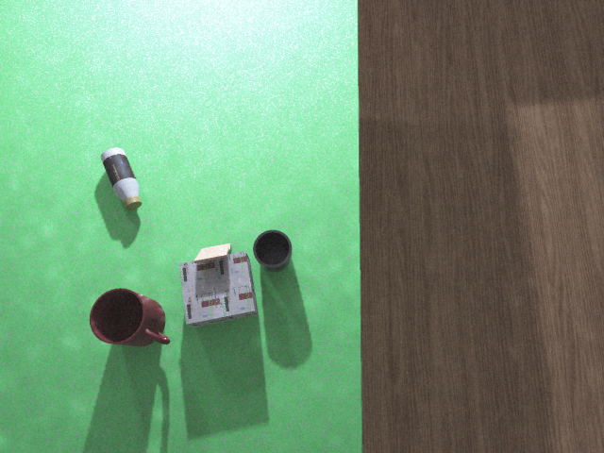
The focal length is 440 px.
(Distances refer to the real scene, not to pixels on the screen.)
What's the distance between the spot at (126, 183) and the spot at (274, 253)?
12.2 inches

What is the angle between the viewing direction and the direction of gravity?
17°

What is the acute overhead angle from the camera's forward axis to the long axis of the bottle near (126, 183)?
25°

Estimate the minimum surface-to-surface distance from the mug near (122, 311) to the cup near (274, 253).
7.6 inches

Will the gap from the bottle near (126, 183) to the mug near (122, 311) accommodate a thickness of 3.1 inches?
yes

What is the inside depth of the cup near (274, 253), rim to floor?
2.4 inches

